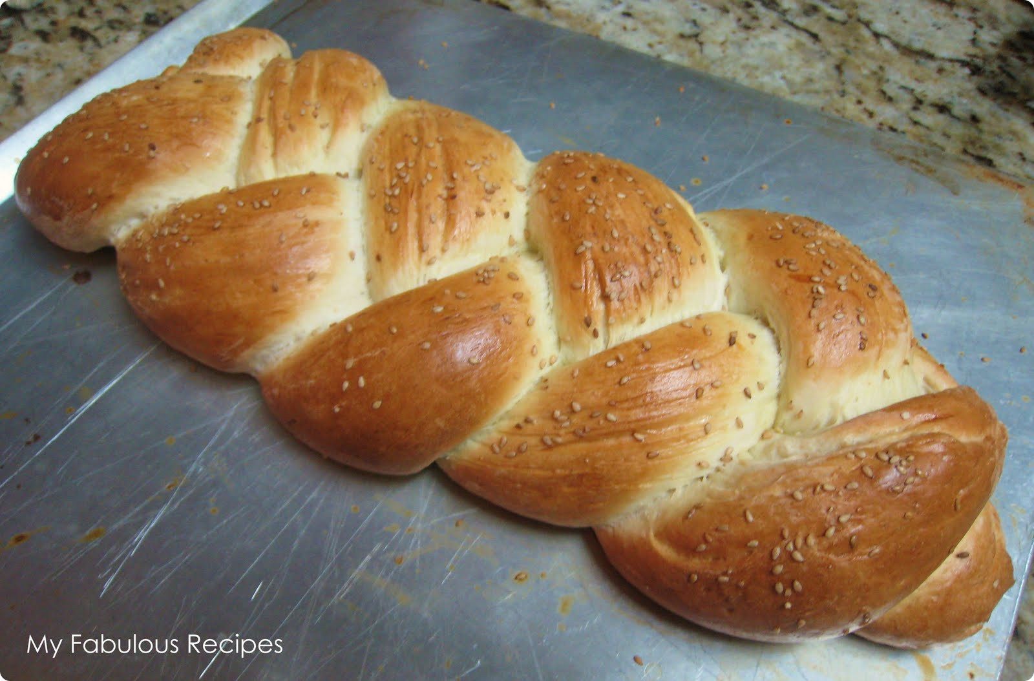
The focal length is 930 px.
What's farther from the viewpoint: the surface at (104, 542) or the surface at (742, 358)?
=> It's the surface at (104, 542).
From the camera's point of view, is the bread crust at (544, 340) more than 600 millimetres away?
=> No
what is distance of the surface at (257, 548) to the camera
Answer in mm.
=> Somewhere near 336 millimetres.
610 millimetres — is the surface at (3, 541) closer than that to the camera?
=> Yes
